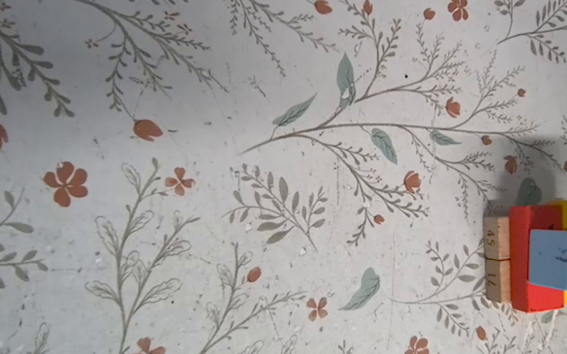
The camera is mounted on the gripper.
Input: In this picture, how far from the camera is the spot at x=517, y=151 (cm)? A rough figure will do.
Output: 28 centimetres
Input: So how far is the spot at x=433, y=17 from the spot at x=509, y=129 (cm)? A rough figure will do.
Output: 9 centimetres
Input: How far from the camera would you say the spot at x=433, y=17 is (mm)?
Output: 270 millimetres
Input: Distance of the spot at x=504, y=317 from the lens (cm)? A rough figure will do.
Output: 27 centimetres
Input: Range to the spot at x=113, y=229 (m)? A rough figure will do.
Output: 0.22 metres
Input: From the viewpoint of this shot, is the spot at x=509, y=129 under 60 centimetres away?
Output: yes
